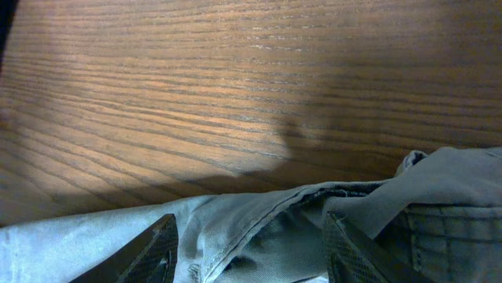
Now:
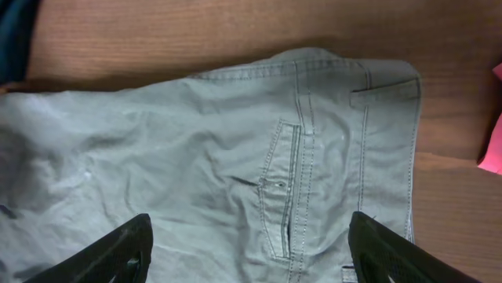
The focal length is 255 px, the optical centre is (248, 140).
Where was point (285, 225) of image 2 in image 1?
out of view
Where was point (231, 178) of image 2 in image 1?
out of view
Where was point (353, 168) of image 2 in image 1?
out of view
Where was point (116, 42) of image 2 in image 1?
[99, 62]
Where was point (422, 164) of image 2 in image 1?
out of view
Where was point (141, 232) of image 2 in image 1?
on the gripper
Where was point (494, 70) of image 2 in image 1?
out of view
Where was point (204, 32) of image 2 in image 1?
[220, 56]
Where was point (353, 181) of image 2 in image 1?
out of view
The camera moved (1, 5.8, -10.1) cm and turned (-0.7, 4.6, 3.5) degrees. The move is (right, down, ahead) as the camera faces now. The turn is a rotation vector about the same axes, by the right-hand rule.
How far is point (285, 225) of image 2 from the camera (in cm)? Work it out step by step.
In image 1: out of view, so can't triangulate
Estimated depth ≈ 25.1 cm
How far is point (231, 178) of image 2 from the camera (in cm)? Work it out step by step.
In image 1: out of view, so can't triangulate
Estimated depth ≈ 26.8 cm
